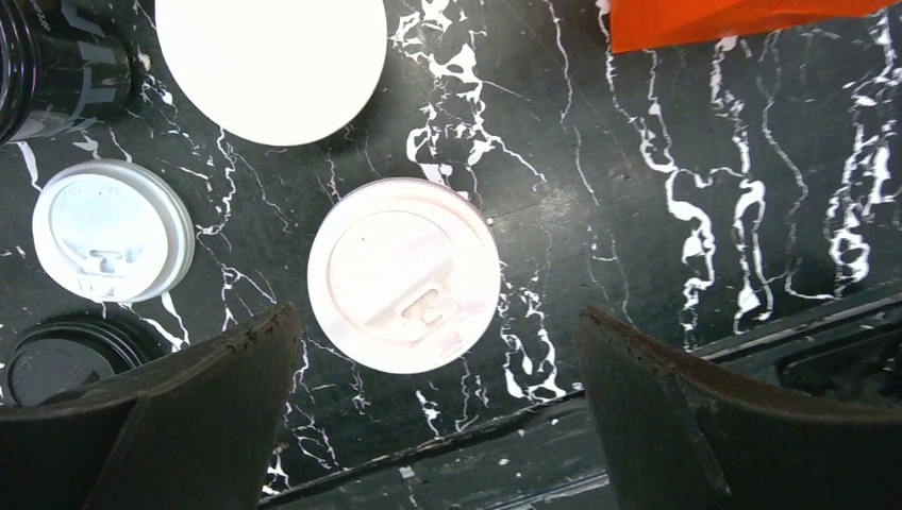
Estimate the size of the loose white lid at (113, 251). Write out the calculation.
True span ≈ 8.6 cm
Opposite edges: (113, 159), (113, 302)
Apparent span = 302 − 159 = 143 px
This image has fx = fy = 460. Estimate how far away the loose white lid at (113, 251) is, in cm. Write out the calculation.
Depth = focal length × true span / apparent span = 460 × 8.6 / 143 = 27.7 cm
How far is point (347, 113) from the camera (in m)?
0.188
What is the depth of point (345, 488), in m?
0.356
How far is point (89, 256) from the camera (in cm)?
27.5
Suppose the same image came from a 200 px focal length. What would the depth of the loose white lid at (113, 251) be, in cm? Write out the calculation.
Depth = focal length × true span / apparent span = 200 × 8.6 / 143 = 12.0 cm
